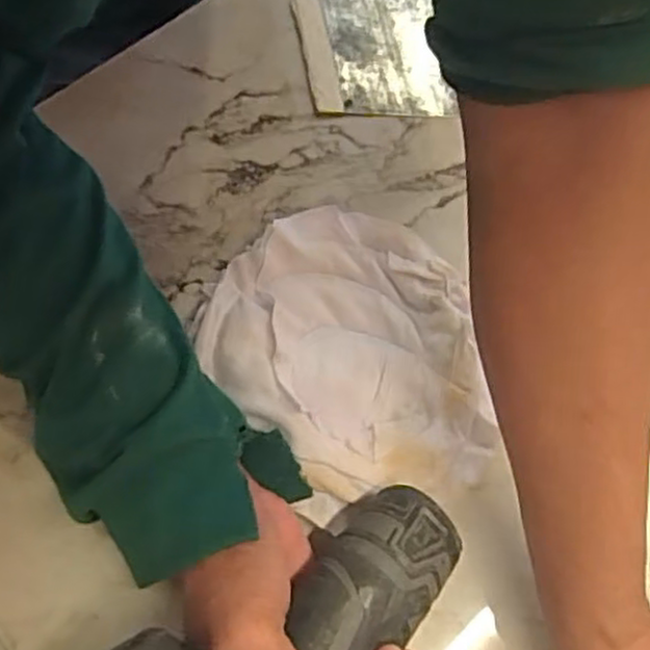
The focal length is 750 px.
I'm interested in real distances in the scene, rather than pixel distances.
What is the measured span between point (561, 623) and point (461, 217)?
0.242 m

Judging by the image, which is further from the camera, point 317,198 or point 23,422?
point 317,198

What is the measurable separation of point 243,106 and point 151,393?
23.9cm

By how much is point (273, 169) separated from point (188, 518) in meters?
0.246

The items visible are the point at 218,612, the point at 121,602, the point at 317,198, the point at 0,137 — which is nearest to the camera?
the point at 218,612

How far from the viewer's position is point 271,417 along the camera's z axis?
39.9cm

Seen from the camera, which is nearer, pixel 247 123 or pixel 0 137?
pixel 0 137

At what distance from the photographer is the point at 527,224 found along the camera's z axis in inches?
12.37

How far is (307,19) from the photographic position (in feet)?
1.732

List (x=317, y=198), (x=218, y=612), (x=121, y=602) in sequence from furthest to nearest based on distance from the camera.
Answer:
(x=317, y=198) → (x=121, y=602) → (x=218, y=612)

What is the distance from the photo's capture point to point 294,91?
1.667 ft

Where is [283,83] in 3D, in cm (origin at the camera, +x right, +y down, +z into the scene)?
(-3.0, -16.7, 51.0)

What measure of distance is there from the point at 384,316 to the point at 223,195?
133 mm

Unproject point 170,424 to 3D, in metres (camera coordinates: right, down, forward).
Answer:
(-0.072, 0.045, 0.340)

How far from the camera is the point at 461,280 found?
45.3 centimetres

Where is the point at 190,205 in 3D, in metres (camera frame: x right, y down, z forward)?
(-0.087, -0.077, 0.473)

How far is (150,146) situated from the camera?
1.589 feet

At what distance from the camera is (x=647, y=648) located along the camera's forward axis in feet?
1.107

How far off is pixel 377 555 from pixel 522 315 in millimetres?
127

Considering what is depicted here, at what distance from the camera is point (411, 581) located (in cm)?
34.8

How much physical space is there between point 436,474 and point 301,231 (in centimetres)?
15.9

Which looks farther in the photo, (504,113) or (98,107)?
(98,107)

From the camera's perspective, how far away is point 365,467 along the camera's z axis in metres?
0.404
